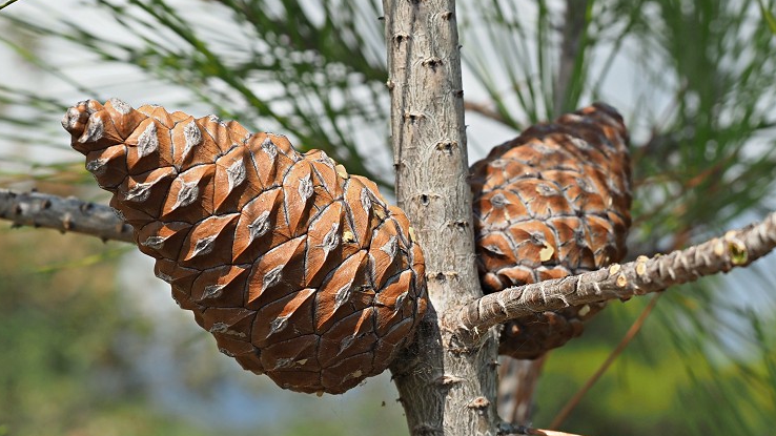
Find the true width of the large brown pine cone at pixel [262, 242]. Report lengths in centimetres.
5.9 cm
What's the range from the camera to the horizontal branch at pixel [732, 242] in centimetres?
34.6 cm
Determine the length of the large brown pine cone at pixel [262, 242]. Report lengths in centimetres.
11.4 cm
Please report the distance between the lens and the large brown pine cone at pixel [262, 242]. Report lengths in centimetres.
38.3 cm
